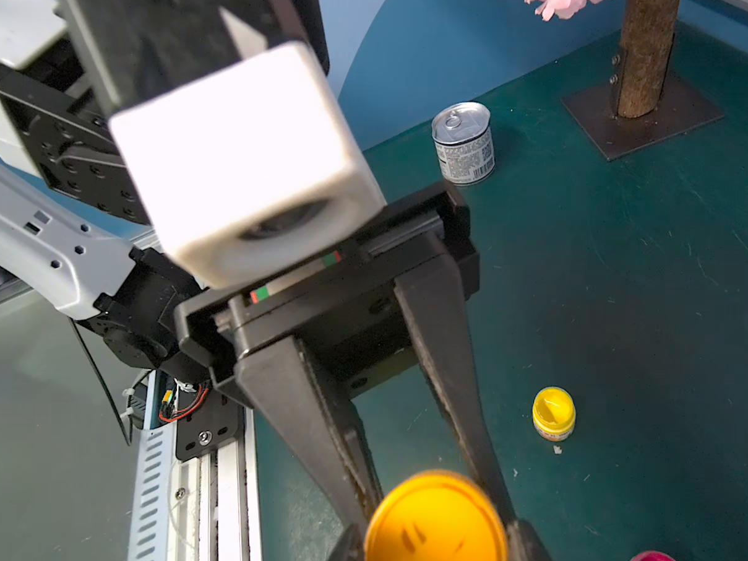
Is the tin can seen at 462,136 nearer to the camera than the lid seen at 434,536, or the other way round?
lid

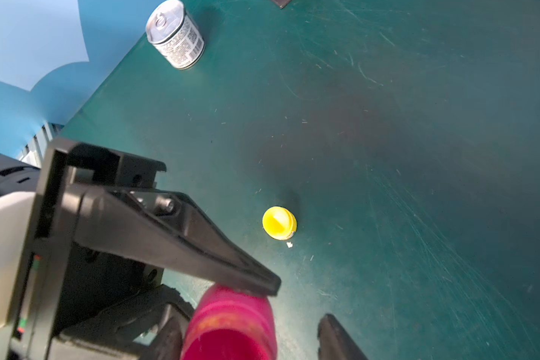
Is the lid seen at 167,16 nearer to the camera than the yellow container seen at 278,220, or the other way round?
yellow container

